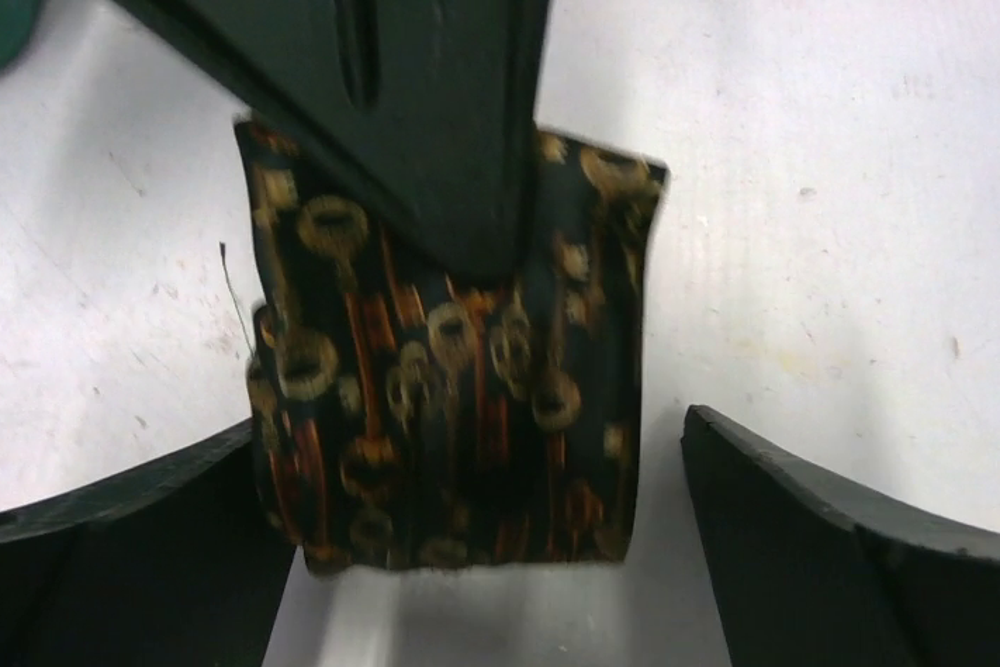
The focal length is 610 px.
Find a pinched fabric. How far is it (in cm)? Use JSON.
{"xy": [443, 390], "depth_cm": 9.6}
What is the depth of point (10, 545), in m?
0.061
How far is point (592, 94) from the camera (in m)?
0.189
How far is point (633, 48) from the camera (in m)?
0.194
